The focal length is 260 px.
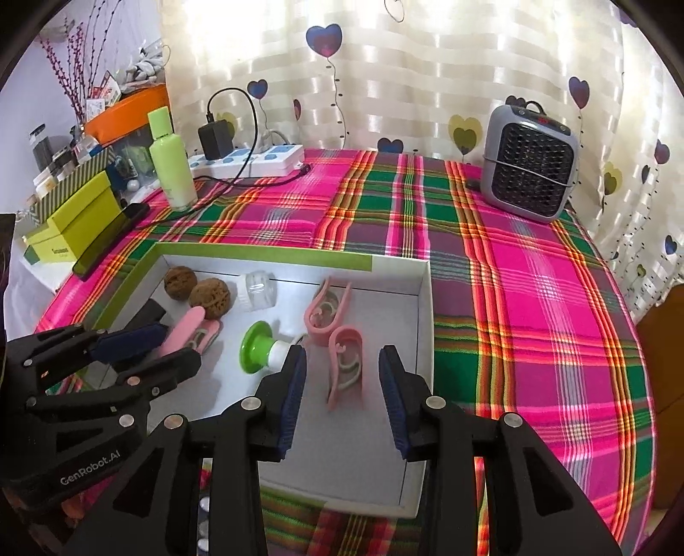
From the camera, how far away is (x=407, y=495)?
9.6cm

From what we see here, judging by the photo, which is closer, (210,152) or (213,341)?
(213,341)

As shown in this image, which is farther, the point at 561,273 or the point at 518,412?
the point at 561,273

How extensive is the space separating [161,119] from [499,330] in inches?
16.53

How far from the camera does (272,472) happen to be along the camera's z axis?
112 mm

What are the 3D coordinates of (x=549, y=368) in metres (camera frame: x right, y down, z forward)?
(0.148, 0.058, 0.136)

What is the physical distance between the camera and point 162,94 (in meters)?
0.33

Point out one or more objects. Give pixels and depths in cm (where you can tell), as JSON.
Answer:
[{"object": "small white-capped jar", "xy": [256, 291], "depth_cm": 16.8}, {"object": "shallow white box", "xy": [423, 299]}, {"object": "pink oblong case", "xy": [185, 330], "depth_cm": 14.9}, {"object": "grey heater", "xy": [530, 167], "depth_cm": 21.1}, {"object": "green bottle", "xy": [171, 162], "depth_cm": 26.2}]

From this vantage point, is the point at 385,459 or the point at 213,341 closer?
the point at 385,459

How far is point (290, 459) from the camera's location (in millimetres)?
117

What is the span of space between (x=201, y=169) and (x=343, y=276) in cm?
35.1

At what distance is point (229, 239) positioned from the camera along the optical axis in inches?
9.82

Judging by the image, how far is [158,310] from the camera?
0.16 metres

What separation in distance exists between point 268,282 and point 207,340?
5.9 centimetres

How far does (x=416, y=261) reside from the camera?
162 mm

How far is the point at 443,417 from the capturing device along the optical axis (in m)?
0.07

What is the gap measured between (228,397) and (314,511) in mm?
85

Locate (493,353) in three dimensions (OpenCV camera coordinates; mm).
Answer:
(102, 44, 150)
